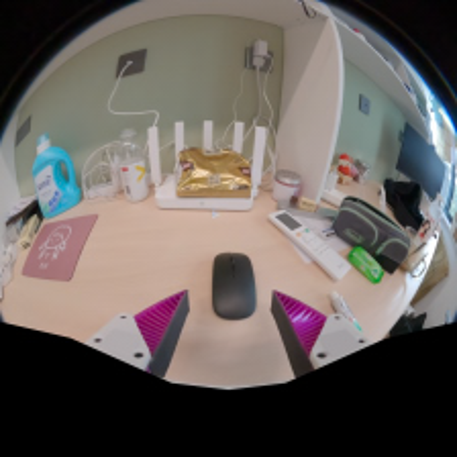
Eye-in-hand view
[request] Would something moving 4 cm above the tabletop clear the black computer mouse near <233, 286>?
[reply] Yes.
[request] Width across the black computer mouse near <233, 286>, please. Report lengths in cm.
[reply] 5.3
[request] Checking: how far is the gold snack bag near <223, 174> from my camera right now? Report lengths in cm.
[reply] 35.2
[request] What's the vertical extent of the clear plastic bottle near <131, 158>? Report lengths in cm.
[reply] 17.0
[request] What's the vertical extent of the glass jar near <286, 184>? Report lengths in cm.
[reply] 7.3
